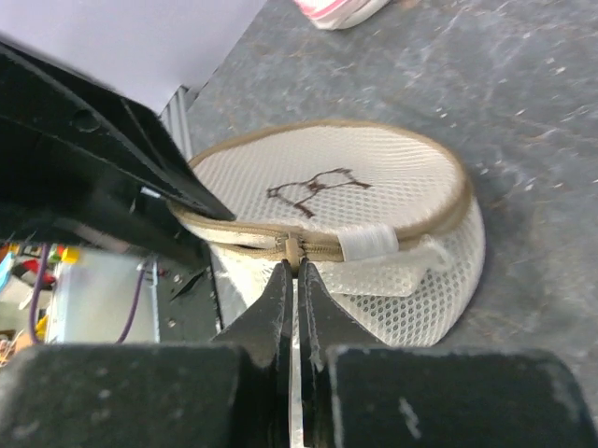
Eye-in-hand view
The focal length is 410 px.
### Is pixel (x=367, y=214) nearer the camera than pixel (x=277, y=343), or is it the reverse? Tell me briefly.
Pretty sure it's pixel (x=277, y=343).

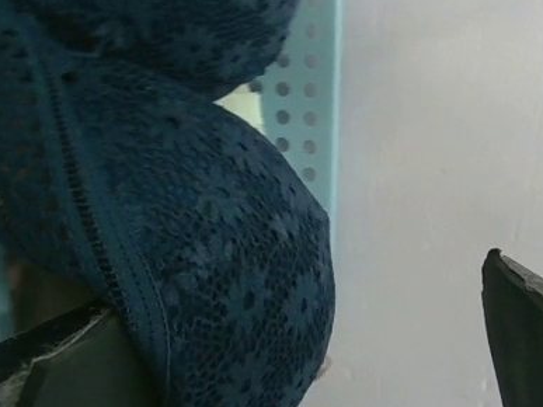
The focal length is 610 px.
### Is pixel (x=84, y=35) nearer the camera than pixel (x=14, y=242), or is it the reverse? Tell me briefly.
Pretty sure it's pixel (x=14, y=242).

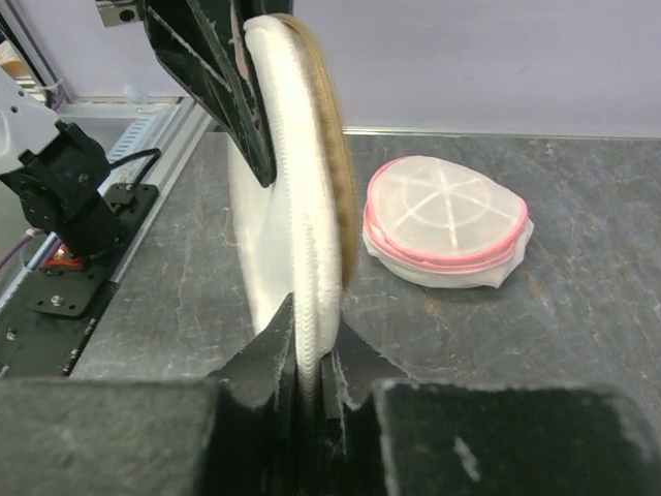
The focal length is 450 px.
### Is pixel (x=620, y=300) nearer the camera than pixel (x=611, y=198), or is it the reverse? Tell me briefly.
Pretty sure it's pixel (x=620, y=300).

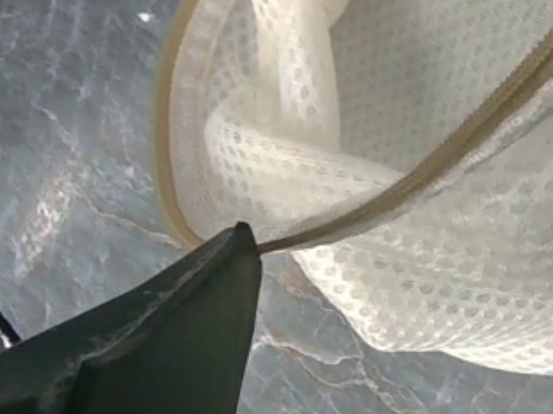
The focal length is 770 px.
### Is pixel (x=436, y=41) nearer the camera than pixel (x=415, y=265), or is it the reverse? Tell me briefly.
Pretty sure it's pixel (x=415, y=265).

